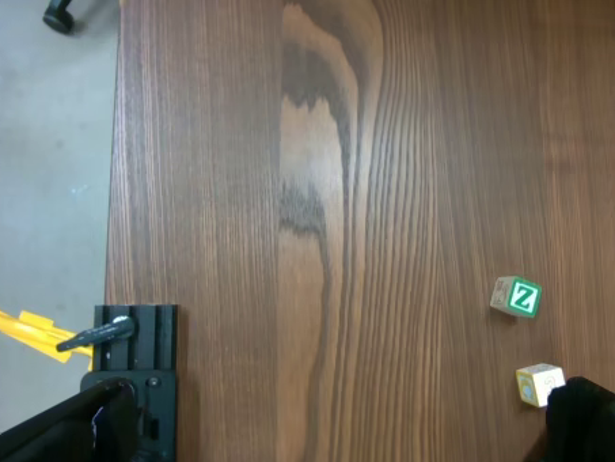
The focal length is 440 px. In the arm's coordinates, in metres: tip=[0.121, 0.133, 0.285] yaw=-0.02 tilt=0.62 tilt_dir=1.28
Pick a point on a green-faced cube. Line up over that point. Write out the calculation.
Green-faced cube: at (516, 294)
Spot straight below the gripper: (284, 328)
Error right in the picture ~ 0.205 m
Error up in the picture ~ 0.032 m
Picture right, in the arm's axes = (cos(yaw), sin(yaw)) = (cos(-0.02), sin(-0.02)) = (1.000, -0.020)
Picture up, in the arm's axes = (-sin(yaw), cos(yaw)) = (0.020, 1.000)
Move = error right * picture right + error up * picture up = 0.205 * (1.000, -0.020) + 0.032 * (0.020, 1.000) = (0.206, 0.028) m
New position = tip + move = (0.121, 0.133) + (0.206, 0.028) = (0.327, 0.161) m
Distance to move = sqrt(0.206**2 + 0.028**2) = 0.208 m
Lined up before moving (within 0.02 m)? 0.208 >= 0.02, so no
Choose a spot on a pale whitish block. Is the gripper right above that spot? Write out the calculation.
Pale whitish block: at (541, 378)
Spot straight below the gripper: (284, 328)
Error right in the picture ~ 0.230 m
Error up in the picture ~ -0.043 m
Picture right, in the arm's axes = (cos(yaw), sin(yaw)) = (cos(-0.02), sin(-0.02)) = (1.000, -0.020)
Picture up, in the arm's axes = (-sin(yaw), cos(yaw)) = (0.020, 1.000)
Move = error right * picture right + error up * picture up = 0.230 * (1.000, -0.020) + (-0.043) * (0.020, 1.000) = (0.229, -0.048) m
New position = tip + move = (0.121, 0.133) + (0.229, -0.048) = (0.350, 0.085) m
Distance to move = sqrt(0.229**2 + (-0.048)**2) = 0.234 m
Lined up (within 0.02 m)? 0.234 >= 0.02, so no
